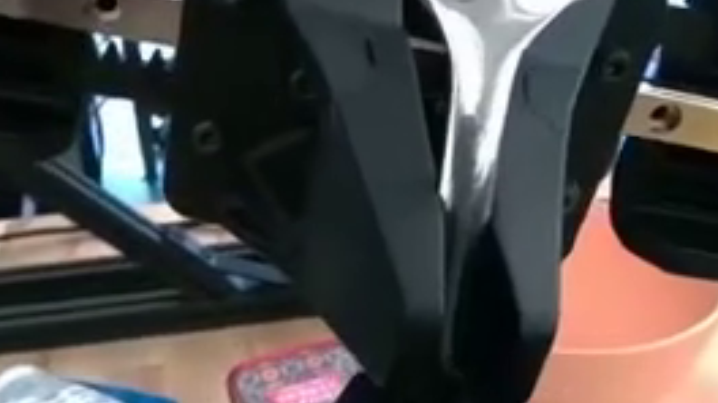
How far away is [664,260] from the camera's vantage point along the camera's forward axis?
0.178m

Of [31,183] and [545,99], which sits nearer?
[545,99]

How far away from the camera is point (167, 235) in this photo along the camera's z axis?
52.3cm

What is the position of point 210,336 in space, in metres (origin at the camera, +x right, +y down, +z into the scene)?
(-0.091, 0.083, 0.539)

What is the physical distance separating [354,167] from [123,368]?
0.444m

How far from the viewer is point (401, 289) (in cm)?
9.3

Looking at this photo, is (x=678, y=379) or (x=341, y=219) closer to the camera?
(x=341, y=219)

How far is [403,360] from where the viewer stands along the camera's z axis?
9.4 centimetres

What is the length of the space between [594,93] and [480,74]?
2.8cm

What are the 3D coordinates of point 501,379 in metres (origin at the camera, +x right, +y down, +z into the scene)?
(0.015, 0.018, 0.090)

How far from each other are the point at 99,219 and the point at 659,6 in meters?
0.418

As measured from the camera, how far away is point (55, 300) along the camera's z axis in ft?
1.843

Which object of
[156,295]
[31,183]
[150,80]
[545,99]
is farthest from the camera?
[156,295]

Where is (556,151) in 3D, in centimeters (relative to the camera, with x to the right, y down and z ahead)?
(2.4, -0.6, 11.0)

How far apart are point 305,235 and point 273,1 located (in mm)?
37

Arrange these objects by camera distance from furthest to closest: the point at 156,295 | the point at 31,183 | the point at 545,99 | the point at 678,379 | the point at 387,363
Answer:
the point at 156,295 → the point at 31,183 → the point at 678,379 → the point at 545,99 → the point at 387,363

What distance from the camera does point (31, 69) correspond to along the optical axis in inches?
6.24

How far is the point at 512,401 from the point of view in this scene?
3.54 inches

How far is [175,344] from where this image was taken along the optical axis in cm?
53.2

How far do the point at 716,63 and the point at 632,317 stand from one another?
1.067 feet

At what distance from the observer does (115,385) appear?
0.500 m

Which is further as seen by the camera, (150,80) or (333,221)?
(150,80)
